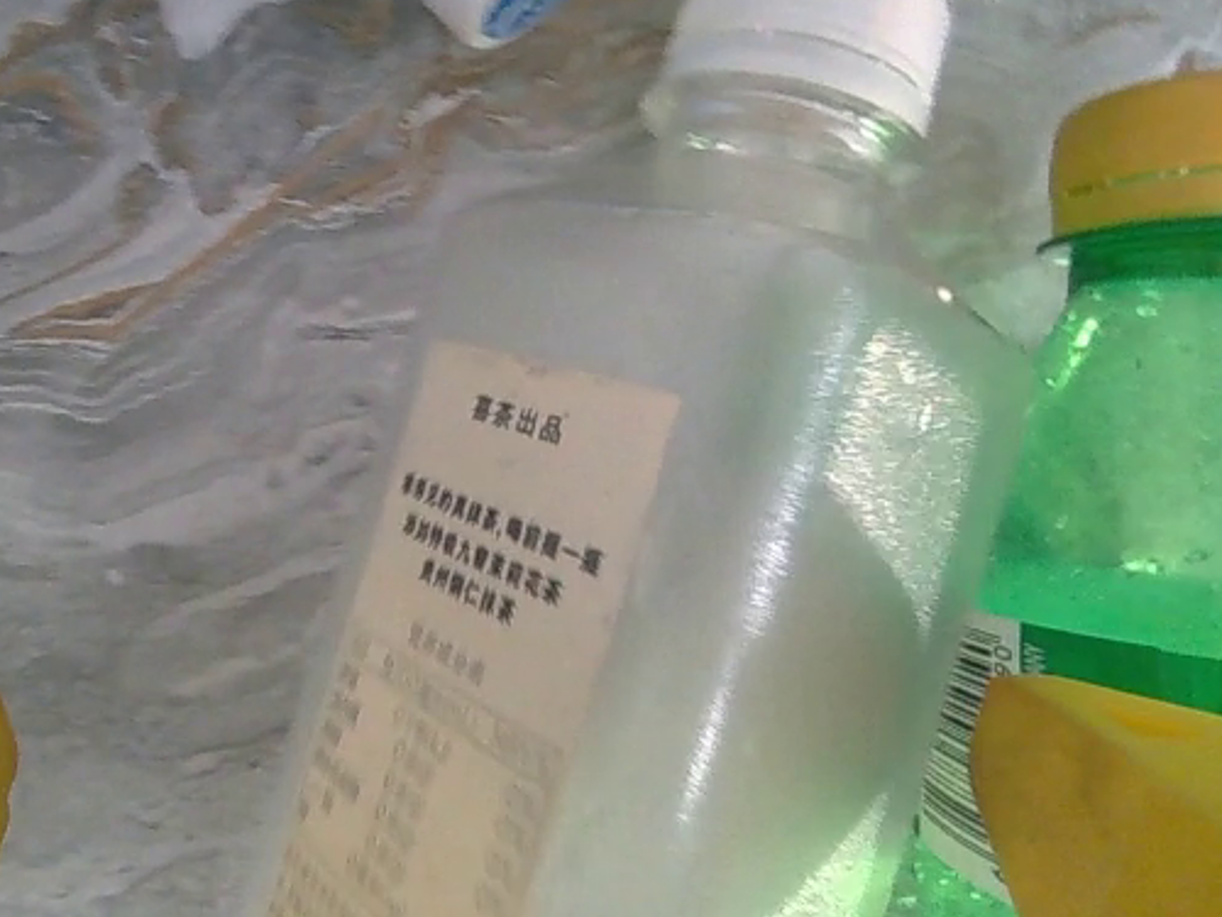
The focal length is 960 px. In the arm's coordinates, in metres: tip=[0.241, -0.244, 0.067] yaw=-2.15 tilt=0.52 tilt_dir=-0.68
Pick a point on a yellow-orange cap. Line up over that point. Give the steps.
Yellow-orange cap: at (1149, 152)
Where the gripper would land: (469, 635)
Offset right in the picture ≈ 0.079 m
Offset up in the picture ≈ 0.061 m
Picture right, in the arm's axes = (cos(yaw), sin(yaw)) = (cos(-2.15), sin(-2.15)) = (-0.547, -0.837)
Picture up, in the arm's axes = (-sin(yaw), cos(yaw)) = (0.837, -0.547)
Move = offset right × picture right + offset up × picture up = 0.079 × (-0.547, -0.837) + 0.061 × (0.837, -0.547) = (0.008, -0.099) m
New position = tip + move = (0.241, -0.244) + (0.008, -0.099) = (0.249, -0.343) m
Distance to move = √(0.008² + (-0.099)²) = 0.099 m
Lined up to begin with (within 0.02 m)? 0.099 ≥ 0.02, so no
